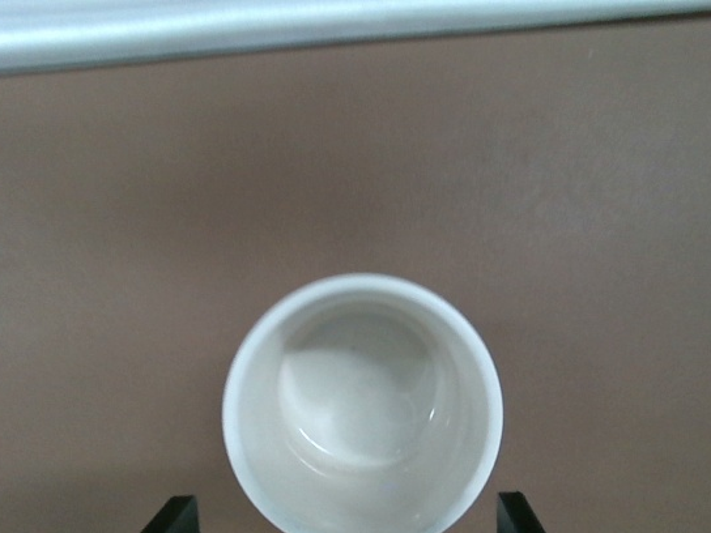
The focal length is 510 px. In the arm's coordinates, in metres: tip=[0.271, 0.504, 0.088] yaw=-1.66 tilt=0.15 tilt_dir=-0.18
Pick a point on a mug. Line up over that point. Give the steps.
Mug: at (362, 414)
Going straight down, the gripper lands at: (356, 441)
Offset right in the picture ≈ 0.004 m
Offset up in the picture ≈ 0.013 m
Picture right, in the arm's axes = (cos(yaw), sin(yaw)) = (cos(-1.66), sin(-1.66)) = (-0.089, -0.996)
Picture up, in the arm's axes = (-sin(yaw), cos(yaw)) = (0.996, -0.089)
Move = offset right · picture right + offset up · picture up = 0.004 · (-0.089, -0.996) + 0.013 · (0.996, -0.089) = (0.013, -0.005) m
New position = tip + move = (0.271, 0.504) + (0.013, -0.005) = (0.284, 0.499) m
Distance to move = √(0.013² + (-0.005)²) = 0.014 m
Lined up already (within 0.02 m)? 0.014 < 0.02, so yes
